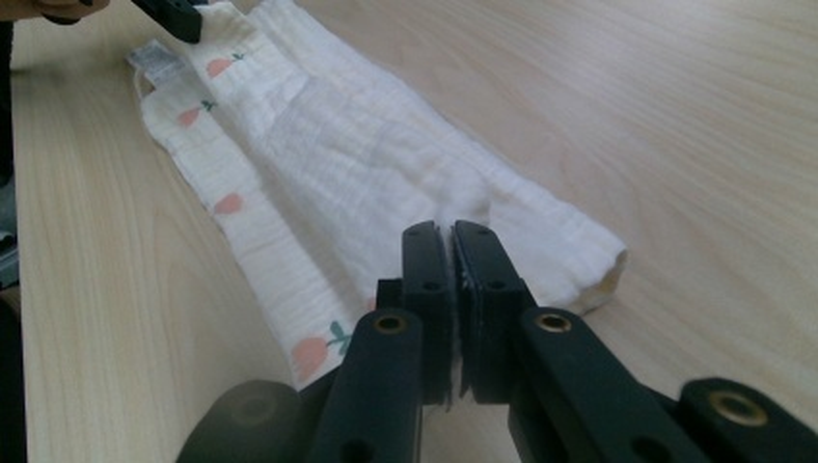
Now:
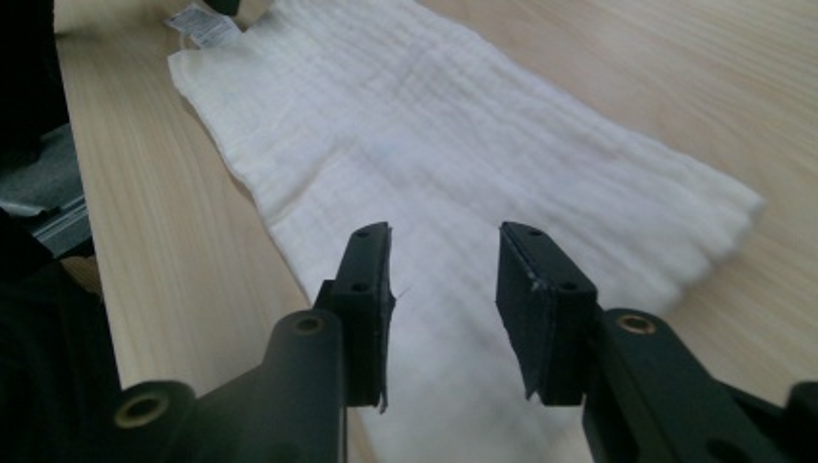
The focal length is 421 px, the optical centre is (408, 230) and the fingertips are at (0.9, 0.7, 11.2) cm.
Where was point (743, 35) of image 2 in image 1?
[641, 88]
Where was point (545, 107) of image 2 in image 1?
[451, 151]
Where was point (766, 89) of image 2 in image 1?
[655, 139]
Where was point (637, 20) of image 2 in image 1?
[551, 70]
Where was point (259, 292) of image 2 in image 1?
[175, 331]
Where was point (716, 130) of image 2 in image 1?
[606, 176]
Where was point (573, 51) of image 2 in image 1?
[492, 98]
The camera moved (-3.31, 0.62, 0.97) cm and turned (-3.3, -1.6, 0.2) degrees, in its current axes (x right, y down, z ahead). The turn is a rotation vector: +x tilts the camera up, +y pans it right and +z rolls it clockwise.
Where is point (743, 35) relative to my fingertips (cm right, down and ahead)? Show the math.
Same point in image 1: (641, 88)
Lens distortion: small
Without the rotation = (641, 88) rotated by (3.3, 1.6, -0.2) degrees = (661, 57)
Parallax in x = 661 − 743 = -82 px
Pixels from centre = 661 − 408 = 253 px
Depth = (focal length × move right − pixels from centre × move ahead) / parallax = (421 × (-3.31) − 253 × 0.97) / (-82) = (-1393.51 − 245.41) / (-82) = -1638.92 / (-82) = 20.0 cm
Right of the camera ≈ 16.1 cm
Down from the camera ≈ -9.4 cm
Offset = (right, down, depth) − fingertips = (16.1, -9.4, 20.0) − (0.9, 0.7, 11.2) = (15.2, -10.1, 8.8) cm
Is that point where the fingertips would close? no
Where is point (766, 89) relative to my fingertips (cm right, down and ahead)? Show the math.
Same point in image 1: (655, 139)
Lens distortion: small
Without the rotation = (655, 139) rotated by (3.3, 1.6, -0.2) degrees = (674, 111)
Parallax in x = 674 − 766 = -92 px
Pixels from centre = 674 − 408 = 266 px
Depth = (focal length × move right − pixels from centre × move ahead) / parallax = (421 × (-3.31) − 266 × 0.97) / (-92) = (-1393.51 − 258.02) / (-92) = -1651.53 / (-92) = 18.0 cm
Right of the camera ≈ 15.5 cm
Down from the camera ≈ -6.1 cm
Offset = (right, down, depth) − fingertips = (15.5, -6.1, 18.0) − (0.9, 0.7, 11.2) = (14.6, -6.8, 6.8) cm
Is that point where the fingertips would close? no
